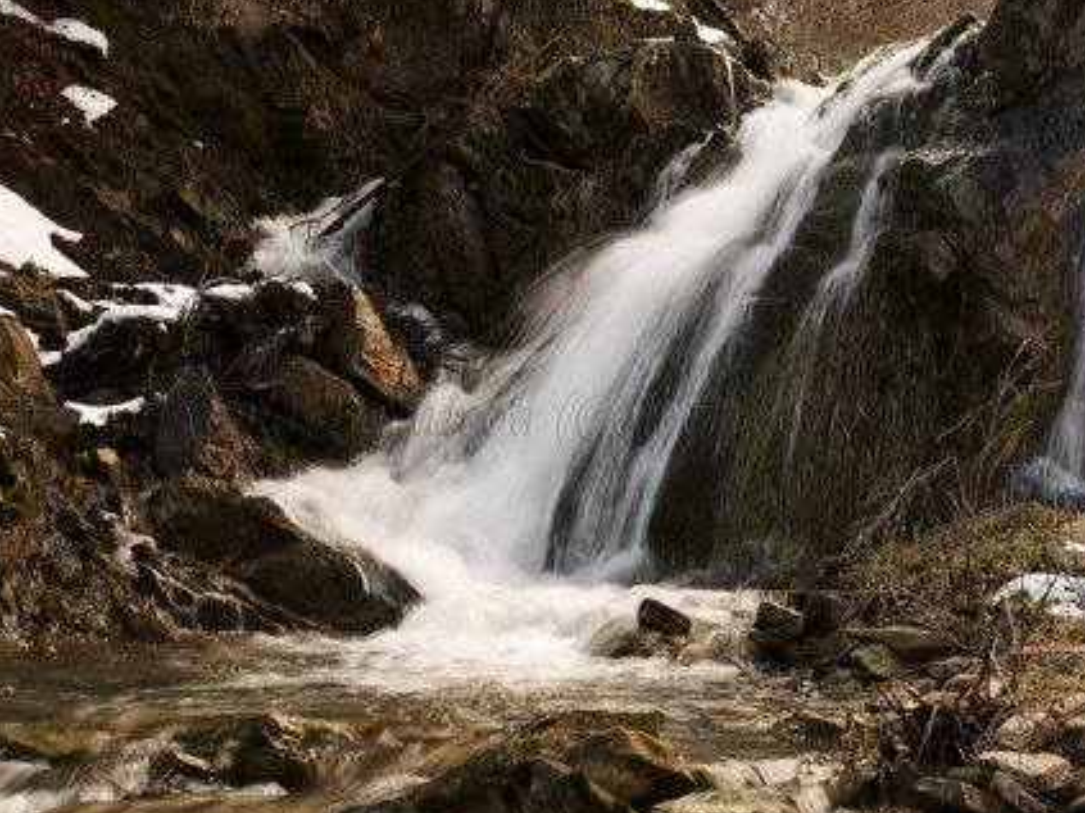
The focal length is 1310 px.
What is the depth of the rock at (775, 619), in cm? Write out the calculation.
Edge pixels: (754, 617), (803, 617)
Physical size ≈ 26.4 cm
Apparent size = 803 - 754 = 49 px
Distance from the camera = focal length * physical size / apparent size = 1310 * 26.4 / 49 = 705.8 cm
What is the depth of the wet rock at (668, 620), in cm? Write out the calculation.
Edge pixels: (636, 610), (692, 629)
Physical size ≈ 33.1 cm
Apparent size = sqrt((692 - 636)^2 + (629 - 610)^2) = 59 px
Distance from the camera = focal length * physical size / apparent size = 1310 * 33.1 / 59 = 734.9 cm
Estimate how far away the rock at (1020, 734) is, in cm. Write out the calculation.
Edge pixels: (992, 734), (1051, 734)
Physical size ≈ 20.4 cm
Apparent size = 1051 - 992 = 59 px
Distance from the camera = focal length * physical size / apparent size = 1310 * 20.4 / 59 = 452.9 cm
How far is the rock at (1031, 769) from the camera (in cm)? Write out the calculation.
Edge pixels: (979, 764), (1072, 768)
Physical size ≈ 30.0 cm
Apparent size = sqrt((1072 - 979)^2 + (768 - 764)^2) = 93 px
Distance from the camera = focal length * physical size / apparent size = 1310 * 30.0 / 93 = 422.6 cm
